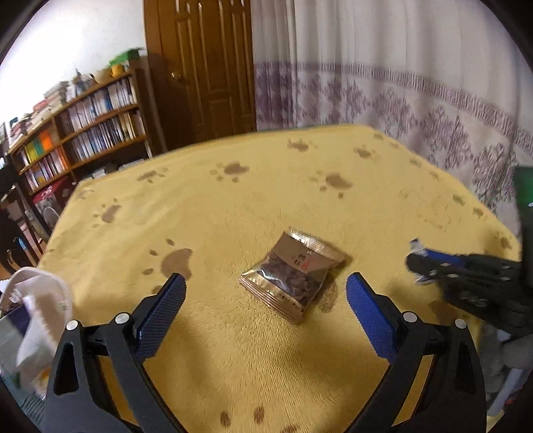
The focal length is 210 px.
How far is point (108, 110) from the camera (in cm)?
102.0
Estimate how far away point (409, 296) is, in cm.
15.2
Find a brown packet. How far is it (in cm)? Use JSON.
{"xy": [293, 273], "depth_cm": 16.6}
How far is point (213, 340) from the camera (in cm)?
14.1
